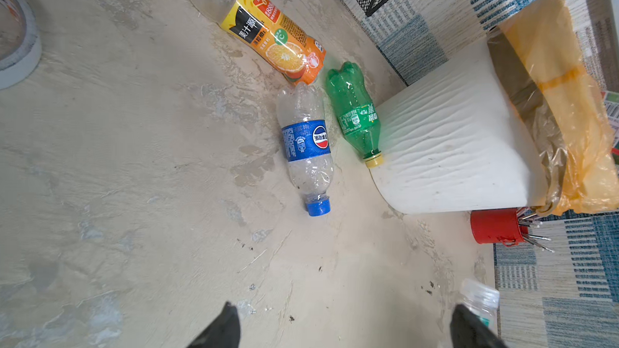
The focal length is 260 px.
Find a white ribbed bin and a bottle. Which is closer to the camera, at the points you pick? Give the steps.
White ribbed bin: at (463, 161), depth ≈ 34.5 cm
Bottle: at (302, 123), depth ≈ 31.0 cm
Depths: 31.0 < 34.5
Answer: bottle
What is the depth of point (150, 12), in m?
0.270
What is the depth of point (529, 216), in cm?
66.1
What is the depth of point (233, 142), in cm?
30.2
